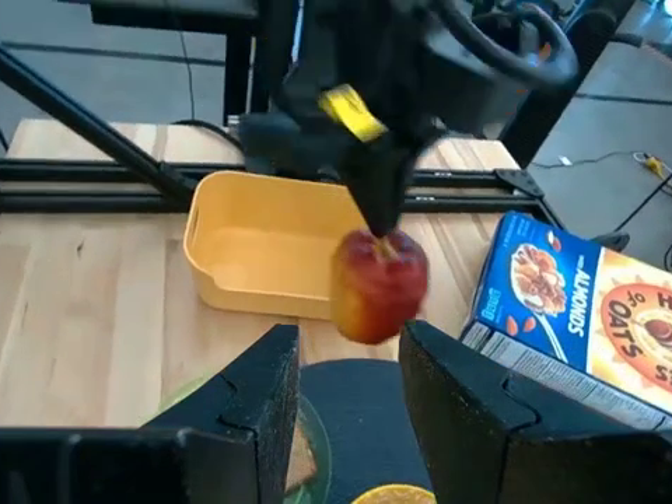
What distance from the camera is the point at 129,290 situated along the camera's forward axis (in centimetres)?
45.4

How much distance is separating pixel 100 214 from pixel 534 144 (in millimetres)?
1452

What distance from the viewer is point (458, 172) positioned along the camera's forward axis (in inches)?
27.42

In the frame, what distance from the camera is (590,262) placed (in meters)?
0.554

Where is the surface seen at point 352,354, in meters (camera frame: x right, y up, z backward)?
(0.016, -0.105, -0.464)

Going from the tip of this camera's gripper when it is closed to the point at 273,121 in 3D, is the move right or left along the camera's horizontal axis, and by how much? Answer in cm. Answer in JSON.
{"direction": "left", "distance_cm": 3.5}

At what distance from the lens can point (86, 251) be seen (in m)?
0.474

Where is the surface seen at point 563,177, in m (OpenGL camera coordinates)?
(1.231, 0.407, -2.518)

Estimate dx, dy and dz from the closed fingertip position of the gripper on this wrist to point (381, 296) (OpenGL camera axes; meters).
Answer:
(0.025, -0.010, -0.193)

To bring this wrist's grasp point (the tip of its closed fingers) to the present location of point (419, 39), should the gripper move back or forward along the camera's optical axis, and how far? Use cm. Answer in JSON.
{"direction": "forward", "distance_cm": 12.4}

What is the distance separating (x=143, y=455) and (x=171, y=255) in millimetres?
493

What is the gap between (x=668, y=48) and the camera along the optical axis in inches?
170.69

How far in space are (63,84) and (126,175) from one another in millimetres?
2077

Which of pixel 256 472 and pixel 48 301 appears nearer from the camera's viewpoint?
pixel 256 472

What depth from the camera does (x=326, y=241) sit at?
0.556 meters

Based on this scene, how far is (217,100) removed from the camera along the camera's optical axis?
2331 mm

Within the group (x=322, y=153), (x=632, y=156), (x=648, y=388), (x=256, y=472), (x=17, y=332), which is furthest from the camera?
(x=632, y=156)

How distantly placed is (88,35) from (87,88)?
1.857 ft

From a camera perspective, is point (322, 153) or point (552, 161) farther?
point (552, 161)

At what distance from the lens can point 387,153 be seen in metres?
0.270

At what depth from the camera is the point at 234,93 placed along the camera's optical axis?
990 millimetres

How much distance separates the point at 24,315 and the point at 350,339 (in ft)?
1.040

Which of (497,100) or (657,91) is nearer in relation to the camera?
(497,100)

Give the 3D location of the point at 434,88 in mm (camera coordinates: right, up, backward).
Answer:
(51, 84, -237)

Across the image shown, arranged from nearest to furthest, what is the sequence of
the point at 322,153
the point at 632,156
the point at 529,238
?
the point at 322,153, the point at 529,238, the point at 632,156

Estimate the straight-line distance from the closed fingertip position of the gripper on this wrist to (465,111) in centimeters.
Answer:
16.7

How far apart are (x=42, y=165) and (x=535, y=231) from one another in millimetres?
604
